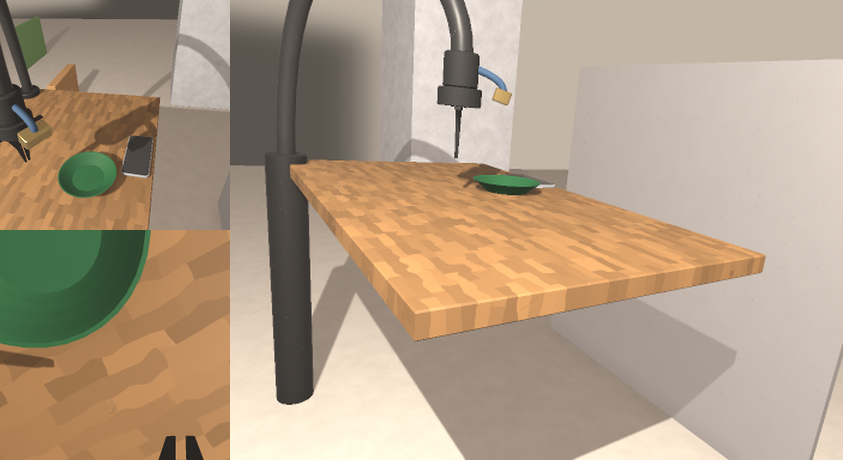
How far back from the lens is the point at (x=108, y=416)? In inches, please. 8.2 inches
the depth at the point at (x=162, y=332)? In inches, please. 7.1 inches
Can you tell if the point at (x=159, y=382) is more than 10 inches away from the camera? Yes or no? No
